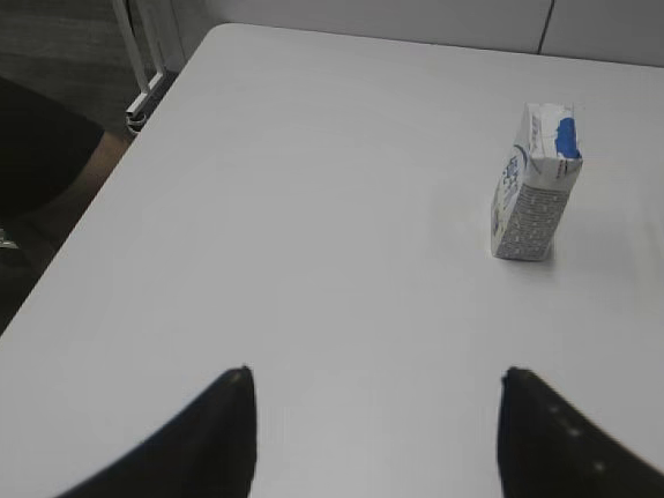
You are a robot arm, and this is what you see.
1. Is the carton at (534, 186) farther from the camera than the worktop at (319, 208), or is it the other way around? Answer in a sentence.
As for the carton at (534, 186) and the worktop at (319, 208), the farther away is the worktop.
